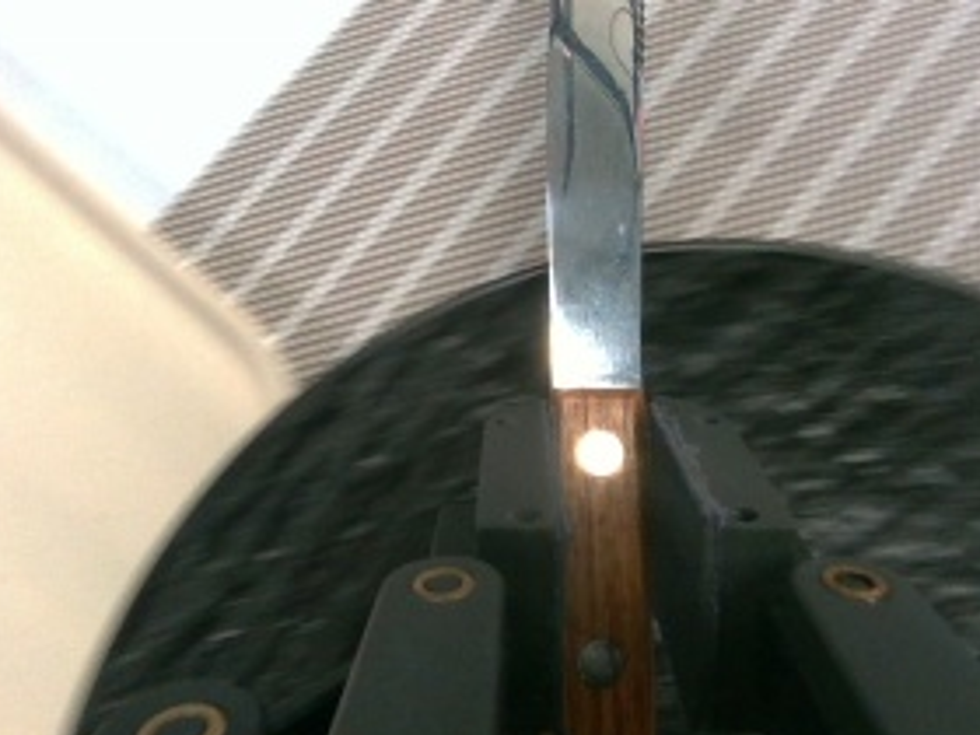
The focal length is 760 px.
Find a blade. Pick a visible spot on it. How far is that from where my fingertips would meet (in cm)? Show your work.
Where the fingertips would meet: pixel (591, 463), depth ≈ 11.2 cm
Blade: pixel (600, 257), depth ≈ 9.6 cm
Forward = object depth - fingertip depth = 9.6 - 11.2 = -1.6 cm
Right of the fingertips ≈ 0.0 cm
Down from the fingertips ≈ -2.7 cm
Distance = sqrt(forward^2 + right^2 + down^2) = sqrt((-1.6)^2 + 0.0^2 + (-2.7)^2) = 3.1 cm
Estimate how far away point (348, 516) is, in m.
0.12
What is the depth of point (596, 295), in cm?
9.6
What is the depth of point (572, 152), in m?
0.10
